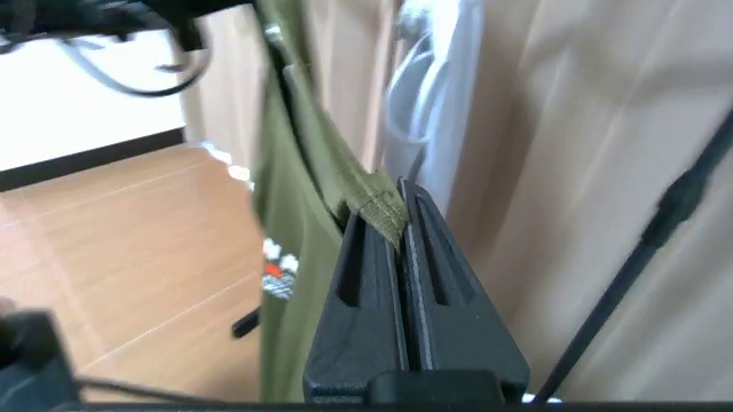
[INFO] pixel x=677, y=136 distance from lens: 24.3 in.
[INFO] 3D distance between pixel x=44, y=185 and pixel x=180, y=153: 22.6 in.
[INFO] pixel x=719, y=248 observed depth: 25.7 in.
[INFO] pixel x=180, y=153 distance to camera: 73.0 in.
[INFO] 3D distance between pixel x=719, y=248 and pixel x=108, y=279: 63.4 in.
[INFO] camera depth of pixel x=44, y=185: 63.6 in.
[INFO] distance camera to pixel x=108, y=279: 48.4 in.
